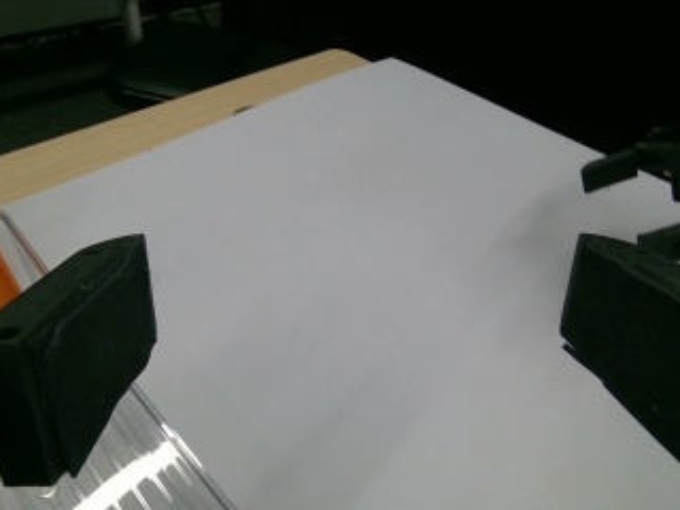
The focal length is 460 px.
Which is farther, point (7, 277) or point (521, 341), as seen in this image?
point (521, 341)

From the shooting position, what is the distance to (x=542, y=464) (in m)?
0.271

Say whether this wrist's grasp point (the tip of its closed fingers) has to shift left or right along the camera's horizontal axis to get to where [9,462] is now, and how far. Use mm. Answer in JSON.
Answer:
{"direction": "left", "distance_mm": 54}

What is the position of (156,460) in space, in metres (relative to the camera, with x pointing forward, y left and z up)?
(0.237, 0.096, -0.107)

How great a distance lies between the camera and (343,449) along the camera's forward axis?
0.258 m

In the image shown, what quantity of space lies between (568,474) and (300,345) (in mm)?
175

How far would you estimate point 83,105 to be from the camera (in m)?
1.568

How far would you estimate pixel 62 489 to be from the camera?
0.721 ft

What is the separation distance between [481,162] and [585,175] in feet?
0.491

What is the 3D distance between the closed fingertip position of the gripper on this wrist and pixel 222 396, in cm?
18.9

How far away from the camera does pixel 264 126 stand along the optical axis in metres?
0.482

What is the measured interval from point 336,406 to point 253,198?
0.201 m

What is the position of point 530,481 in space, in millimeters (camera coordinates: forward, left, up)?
(262, -108, -128)

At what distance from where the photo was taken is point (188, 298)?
1.028 ft

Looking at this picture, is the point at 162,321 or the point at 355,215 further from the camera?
the point at 355,215

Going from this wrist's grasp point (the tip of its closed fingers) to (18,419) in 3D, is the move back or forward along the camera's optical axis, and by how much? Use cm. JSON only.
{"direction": "back", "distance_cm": 5.1}

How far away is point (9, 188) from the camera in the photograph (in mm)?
388

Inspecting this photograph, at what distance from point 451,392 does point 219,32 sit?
1.136 metres

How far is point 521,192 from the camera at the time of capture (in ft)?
1.548

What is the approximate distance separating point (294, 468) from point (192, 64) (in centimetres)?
97.4

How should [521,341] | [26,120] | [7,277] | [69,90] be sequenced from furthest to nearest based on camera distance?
[69,90] → [26,120] → [521,341] → [7,277]

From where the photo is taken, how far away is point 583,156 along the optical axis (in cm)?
54.6

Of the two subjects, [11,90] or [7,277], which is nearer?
[7,277]

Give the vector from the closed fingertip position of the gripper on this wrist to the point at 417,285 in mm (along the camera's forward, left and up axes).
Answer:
(243, -52, -17)

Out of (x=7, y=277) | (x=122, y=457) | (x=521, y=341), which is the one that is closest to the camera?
(x=122, y=457)

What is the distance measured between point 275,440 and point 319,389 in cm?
4.1

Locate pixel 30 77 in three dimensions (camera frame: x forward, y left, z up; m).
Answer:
(1.633, 1.130, 0.649)
